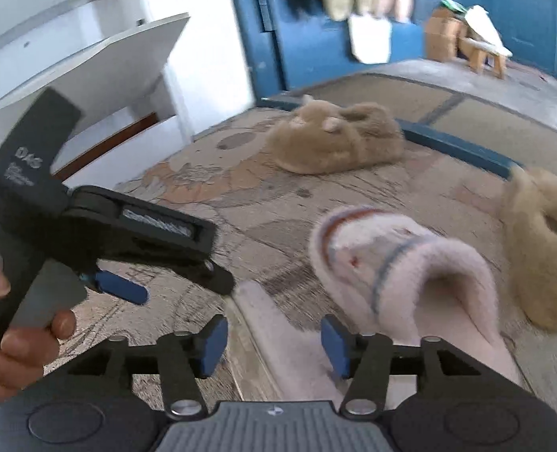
- distance from camera to point (515,197): 258 mm
- viewer distance to point (128,26): 501 mm
- point (365,130) camera range: 427 mm
- point (367,120) distance from viewpoint: 434 mm
- camera depth of point (157,227): 136 mm
- depth to point (220,153): 585 mm
- distance from camera to point (37,233): 118 mm
